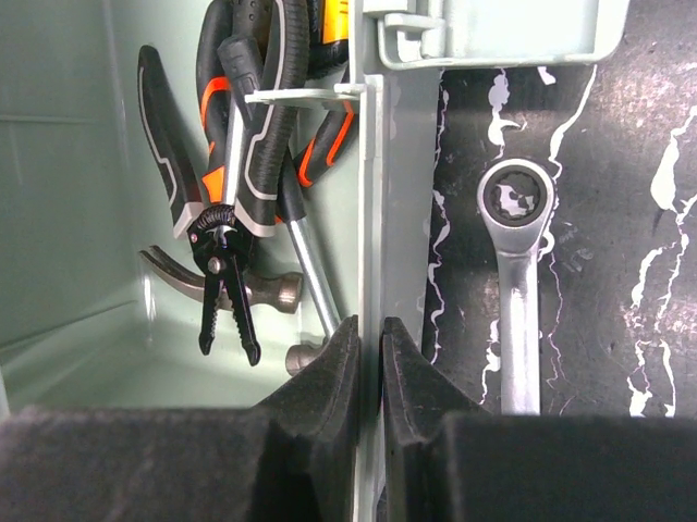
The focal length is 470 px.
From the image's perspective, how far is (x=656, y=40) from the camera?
0.169m

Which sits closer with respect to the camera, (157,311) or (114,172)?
(114,172)

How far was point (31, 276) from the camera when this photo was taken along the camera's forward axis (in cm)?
23.2

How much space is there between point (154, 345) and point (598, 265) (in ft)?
0.802

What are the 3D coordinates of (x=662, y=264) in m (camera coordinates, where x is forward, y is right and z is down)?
(0.185, 0.129, 0.002)

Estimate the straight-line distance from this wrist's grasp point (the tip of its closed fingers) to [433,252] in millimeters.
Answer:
90

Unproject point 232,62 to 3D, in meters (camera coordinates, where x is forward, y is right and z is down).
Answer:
(0.192, -0.046, -0.080)

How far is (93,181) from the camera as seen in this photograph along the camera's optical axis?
0.831 ft

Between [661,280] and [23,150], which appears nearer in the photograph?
[661,280]

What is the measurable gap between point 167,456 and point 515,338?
0.202 meters

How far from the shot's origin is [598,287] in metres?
0.198

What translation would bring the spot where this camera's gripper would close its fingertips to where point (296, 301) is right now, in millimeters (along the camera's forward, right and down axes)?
(90, -27, 1)

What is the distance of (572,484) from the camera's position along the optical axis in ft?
0.095

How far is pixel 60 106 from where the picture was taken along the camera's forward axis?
237 mm

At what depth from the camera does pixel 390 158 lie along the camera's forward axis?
13.1 centimetres

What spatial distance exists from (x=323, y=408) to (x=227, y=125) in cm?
16.2

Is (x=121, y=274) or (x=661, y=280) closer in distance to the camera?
(x=661, y=280)

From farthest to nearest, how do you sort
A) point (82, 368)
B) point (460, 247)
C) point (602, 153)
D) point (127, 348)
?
1. point (127, 348)
2. point (82, 368)
3. point (460, 247)
4. point (602, 153)

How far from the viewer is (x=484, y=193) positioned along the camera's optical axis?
204 mm

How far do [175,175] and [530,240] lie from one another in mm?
165

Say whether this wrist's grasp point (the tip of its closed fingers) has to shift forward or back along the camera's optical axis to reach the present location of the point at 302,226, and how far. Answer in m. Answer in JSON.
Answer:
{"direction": "forward", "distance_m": 0.071}

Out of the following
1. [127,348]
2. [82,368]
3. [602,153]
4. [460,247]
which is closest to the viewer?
[602,153]

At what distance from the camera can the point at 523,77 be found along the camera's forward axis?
0.192 metres

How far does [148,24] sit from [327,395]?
23.2cm

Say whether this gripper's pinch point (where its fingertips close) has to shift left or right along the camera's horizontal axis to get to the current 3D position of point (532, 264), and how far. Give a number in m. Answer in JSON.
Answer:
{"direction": "right", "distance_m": 0.079}

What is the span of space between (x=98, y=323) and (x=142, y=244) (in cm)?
4.9

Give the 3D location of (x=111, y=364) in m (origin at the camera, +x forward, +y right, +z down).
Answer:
(0.267, -0.130, 0.058)
